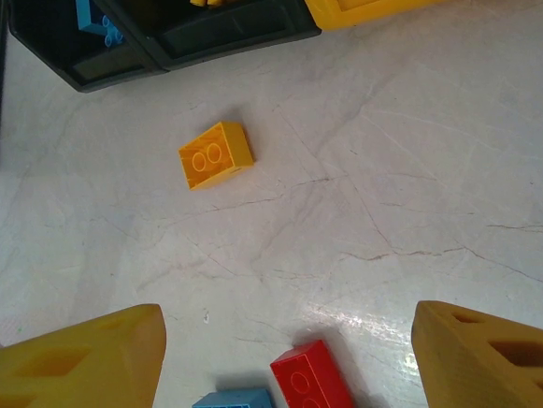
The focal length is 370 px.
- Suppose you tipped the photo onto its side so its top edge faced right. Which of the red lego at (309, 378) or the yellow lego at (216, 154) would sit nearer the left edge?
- the red lego
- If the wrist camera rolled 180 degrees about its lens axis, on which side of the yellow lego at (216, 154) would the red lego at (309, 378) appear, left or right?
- left
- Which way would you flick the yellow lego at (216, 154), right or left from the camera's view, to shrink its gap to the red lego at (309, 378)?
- right
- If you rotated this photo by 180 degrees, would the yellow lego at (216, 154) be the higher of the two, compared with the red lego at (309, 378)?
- no
